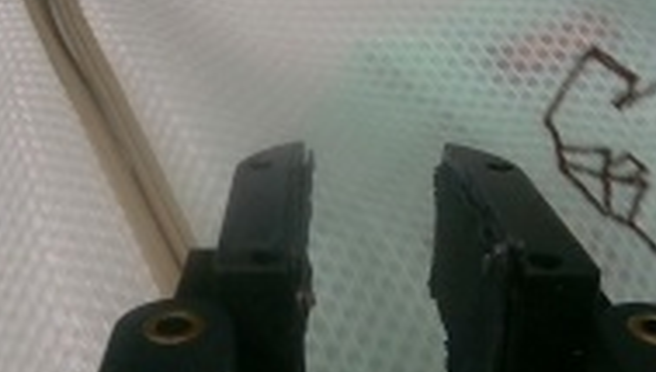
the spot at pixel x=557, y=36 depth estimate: 0.201 metres
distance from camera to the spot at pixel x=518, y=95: 0.192 metres
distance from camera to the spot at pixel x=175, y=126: 0.193 metres
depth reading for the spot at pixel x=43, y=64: 0.207 metres
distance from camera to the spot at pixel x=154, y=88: 0.201 metres
